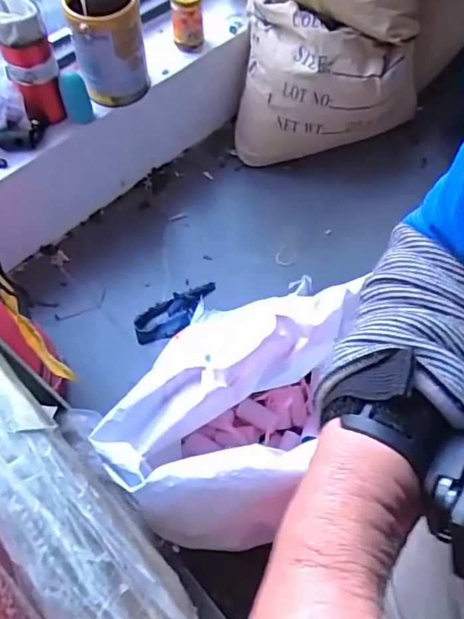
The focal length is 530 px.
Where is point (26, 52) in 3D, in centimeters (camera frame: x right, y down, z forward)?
(-33.1, -41.5, 84.9)

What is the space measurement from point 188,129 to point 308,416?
2.334ft

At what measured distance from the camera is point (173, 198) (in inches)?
46.38

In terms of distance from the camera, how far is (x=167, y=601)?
0.214m

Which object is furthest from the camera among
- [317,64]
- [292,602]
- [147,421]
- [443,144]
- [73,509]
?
[443,144]

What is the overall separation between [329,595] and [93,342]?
0.894 m

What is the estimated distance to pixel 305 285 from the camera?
99.9 centimetres

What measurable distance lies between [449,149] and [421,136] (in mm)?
71

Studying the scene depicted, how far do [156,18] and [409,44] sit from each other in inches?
19.97

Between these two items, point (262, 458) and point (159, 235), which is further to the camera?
point (159, 235)

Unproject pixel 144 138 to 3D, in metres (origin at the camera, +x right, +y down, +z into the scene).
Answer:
(-0.194, -0.380, 1.171)

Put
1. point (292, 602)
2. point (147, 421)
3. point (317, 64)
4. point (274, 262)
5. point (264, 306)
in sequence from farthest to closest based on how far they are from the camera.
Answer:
point (274, 262) → point (317, 64) → point (264, 306) → point (147, 421) → point (292, 602)

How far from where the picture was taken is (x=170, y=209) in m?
1.166

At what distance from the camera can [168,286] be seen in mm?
1075

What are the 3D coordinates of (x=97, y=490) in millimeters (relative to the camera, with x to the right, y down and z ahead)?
(-60, 80, 234)

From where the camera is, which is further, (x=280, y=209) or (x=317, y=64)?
(x=280, y=209)

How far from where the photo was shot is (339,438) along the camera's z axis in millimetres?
205

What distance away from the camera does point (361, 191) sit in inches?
46.60

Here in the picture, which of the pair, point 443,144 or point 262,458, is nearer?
point 262,458

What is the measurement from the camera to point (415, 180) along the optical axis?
119.9cm

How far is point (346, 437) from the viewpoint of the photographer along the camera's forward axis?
0.204 m

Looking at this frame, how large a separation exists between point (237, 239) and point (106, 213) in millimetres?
300

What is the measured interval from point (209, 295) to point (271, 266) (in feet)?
0.480
